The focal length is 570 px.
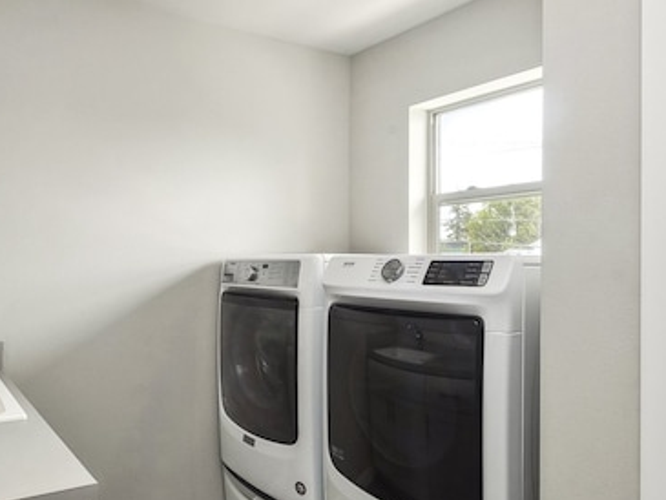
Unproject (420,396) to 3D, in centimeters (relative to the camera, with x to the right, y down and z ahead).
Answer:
(24, 41, 159)

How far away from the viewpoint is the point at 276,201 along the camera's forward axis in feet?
9.79

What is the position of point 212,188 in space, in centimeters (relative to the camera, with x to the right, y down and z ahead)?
(-59, -29, 274)

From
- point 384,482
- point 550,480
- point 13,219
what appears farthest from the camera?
point 13,219

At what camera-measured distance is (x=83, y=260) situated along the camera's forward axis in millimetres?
2341

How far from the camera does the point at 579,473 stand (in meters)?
1.23

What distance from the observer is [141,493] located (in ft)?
7.96

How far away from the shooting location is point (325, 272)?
2.02m

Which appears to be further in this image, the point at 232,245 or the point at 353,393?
the point at 232,245

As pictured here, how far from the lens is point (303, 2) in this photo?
104 inches

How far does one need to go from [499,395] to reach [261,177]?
185 cm

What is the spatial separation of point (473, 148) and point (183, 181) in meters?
1.39

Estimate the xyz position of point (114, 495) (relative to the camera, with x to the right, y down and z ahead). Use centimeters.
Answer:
(-97, 109, 235)

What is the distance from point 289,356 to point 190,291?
0.76 meters

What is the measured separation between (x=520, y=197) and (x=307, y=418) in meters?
1.37

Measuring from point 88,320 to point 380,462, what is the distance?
1403 millimetres

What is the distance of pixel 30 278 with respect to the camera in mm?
2204

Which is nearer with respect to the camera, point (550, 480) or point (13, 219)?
point (550, 480)

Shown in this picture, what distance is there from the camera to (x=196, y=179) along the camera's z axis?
106 inches

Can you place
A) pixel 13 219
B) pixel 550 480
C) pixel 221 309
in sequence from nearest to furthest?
pixel 550 480
pixel 13 219
pixel 221 309

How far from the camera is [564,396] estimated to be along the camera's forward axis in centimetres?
127

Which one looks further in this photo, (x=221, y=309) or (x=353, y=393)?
(x=221, y=309)

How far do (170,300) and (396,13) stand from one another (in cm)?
169
